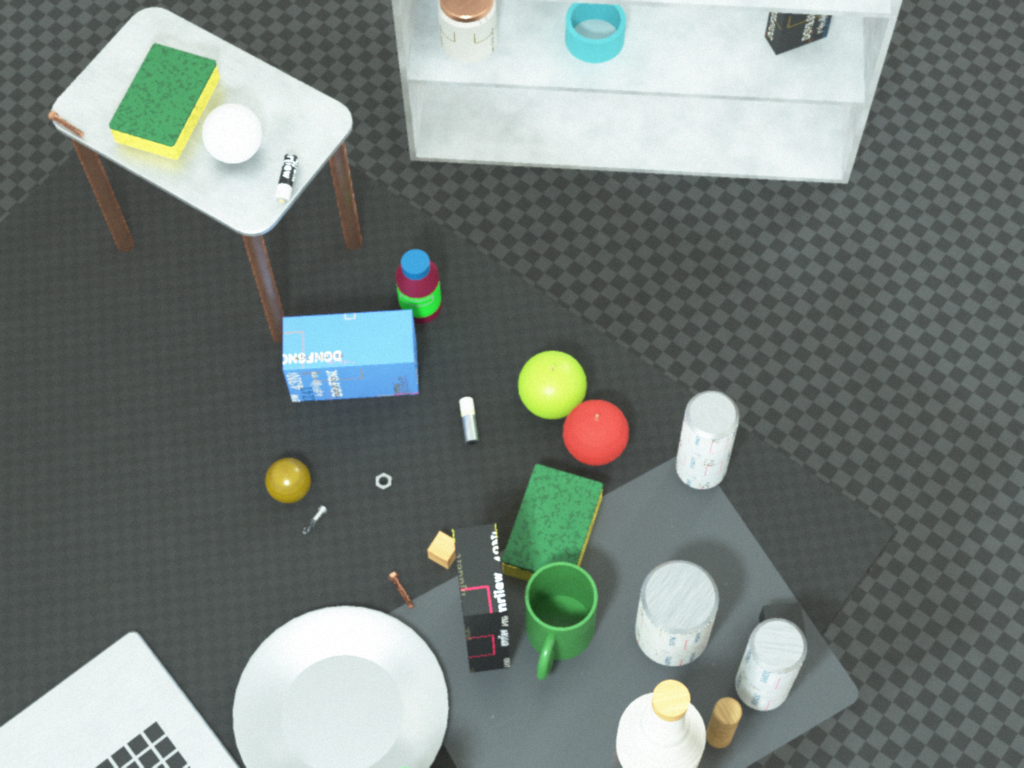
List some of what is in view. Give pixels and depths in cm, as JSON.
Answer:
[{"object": "cylinder", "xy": [723, 722], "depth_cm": 159.2}, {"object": "battery", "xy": [469, 421], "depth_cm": 181.4}]

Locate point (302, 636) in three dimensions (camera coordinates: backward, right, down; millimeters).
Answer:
(-1712, -209, 252)

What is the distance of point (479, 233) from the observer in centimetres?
274.8

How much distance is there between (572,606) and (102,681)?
0.473 meters

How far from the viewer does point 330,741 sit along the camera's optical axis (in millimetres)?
1675

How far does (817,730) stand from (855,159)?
37.57 inches

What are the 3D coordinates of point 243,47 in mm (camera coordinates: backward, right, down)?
(-2916, -456, -572)

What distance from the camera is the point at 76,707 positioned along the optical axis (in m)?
1.685

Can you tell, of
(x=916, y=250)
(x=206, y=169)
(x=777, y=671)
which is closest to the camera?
(x=777, y=671)

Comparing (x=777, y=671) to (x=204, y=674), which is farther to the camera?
(x=204, y=674)

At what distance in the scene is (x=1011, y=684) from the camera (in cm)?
241.1

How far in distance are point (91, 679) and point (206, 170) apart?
20.28 inches

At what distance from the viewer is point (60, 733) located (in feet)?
5.491

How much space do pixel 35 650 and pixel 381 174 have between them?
1265 mm

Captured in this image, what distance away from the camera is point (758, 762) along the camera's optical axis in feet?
7.766

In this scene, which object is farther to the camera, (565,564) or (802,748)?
(802,748)

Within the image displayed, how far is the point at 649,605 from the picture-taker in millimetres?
1621

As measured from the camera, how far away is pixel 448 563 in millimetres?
1745
